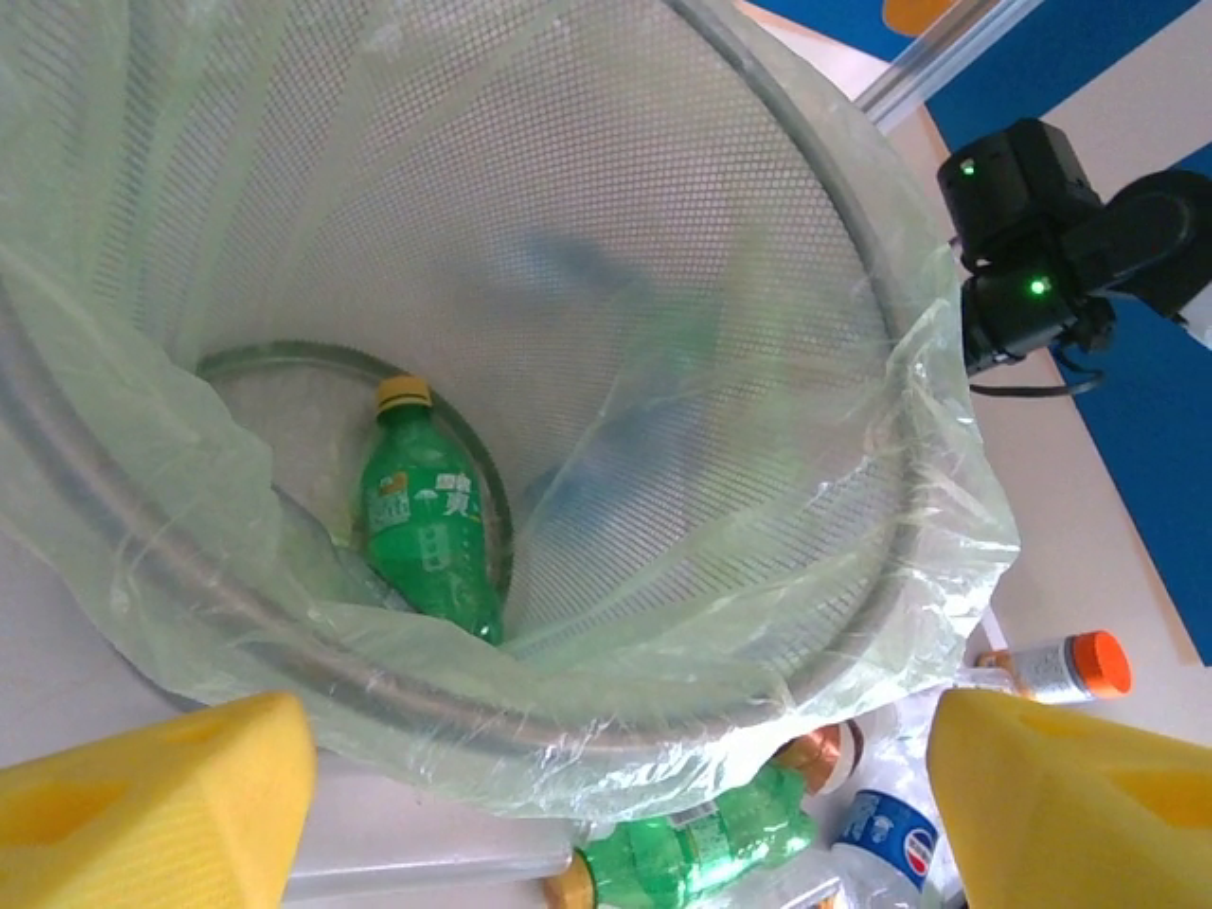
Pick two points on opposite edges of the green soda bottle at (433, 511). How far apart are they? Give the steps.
True size ≈ 5.9 cm
Opposite edges: (367, 524), (479, 503)
Size in pixels = √((479 − 367)² + (524 − 503)²) = 114 px
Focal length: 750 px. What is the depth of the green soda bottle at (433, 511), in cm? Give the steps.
Distance from the camera = focal length × true size ÷ size in pixels = 750 × 5.9 ÷ 114 = 38.8 cm
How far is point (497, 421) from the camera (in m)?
0.447
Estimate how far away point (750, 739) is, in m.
0.152
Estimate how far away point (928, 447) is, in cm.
23.1
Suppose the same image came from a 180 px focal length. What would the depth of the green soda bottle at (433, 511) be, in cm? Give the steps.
Distance from the camera = focal length × true size ÷ size in pixels = 180 × 5.9 ÷ 114 = 9.3 cm
